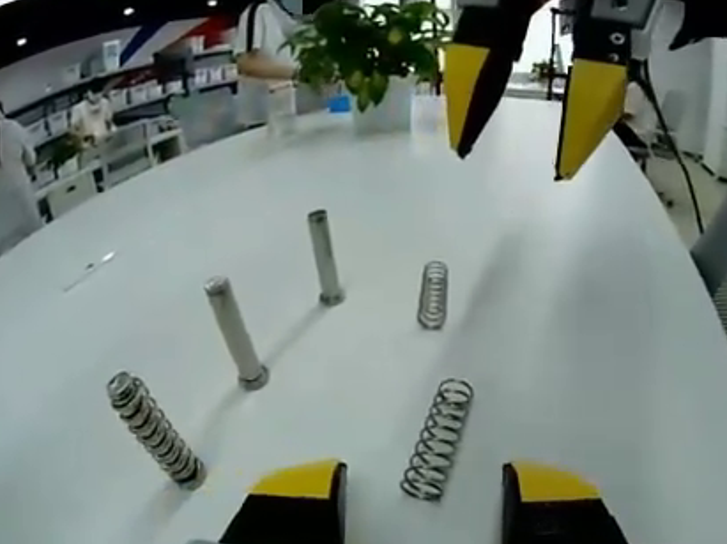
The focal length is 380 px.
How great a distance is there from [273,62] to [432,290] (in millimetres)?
1445

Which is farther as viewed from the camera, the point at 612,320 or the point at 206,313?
the point at 206,313

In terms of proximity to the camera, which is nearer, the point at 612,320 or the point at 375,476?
the point at 375,476

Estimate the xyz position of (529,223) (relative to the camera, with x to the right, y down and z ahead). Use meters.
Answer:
(0.144, -0.044, 0.303)

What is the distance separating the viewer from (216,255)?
1.074ft

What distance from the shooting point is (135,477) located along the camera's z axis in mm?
132

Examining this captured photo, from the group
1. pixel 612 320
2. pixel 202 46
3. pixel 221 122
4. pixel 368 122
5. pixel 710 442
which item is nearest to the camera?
pixel 710 442

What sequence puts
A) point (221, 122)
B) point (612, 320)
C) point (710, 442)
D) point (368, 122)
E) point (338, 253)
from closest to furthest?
point (710, 442), point (612, 320), point (338, 253), point (368, 122), point (221, 122)

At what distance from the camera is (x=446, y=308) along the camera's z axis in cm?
21.0

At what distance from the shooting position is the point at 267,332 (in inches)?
8.53

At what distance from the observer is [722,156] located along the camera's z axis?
242.8cm

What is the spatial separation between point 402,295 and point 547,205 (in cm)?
20.7

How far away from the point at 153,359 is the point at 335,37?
2.355ft

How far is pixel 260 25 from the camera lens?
1.28 meters

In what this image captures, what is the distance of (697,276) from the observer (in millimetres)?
200

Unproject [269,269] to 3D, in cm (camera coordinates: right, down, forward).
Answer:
(-7.4, -0.3, 28.7)

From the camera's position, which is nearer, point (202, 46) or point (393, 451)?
point (393, 451)

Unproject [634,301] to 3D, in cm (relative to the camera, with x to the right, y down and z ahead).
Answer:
(16.9, 1.7, 19.0)

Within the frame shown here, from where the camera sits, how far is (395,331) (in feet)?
0.67

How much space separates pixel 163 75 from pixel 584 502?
14.338 feet

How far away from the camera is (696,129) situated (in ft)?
9.87

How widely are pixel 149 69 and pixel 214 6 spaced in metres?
1.41

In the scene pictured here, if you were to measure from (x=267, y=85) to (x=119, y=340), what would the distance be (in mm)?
1395
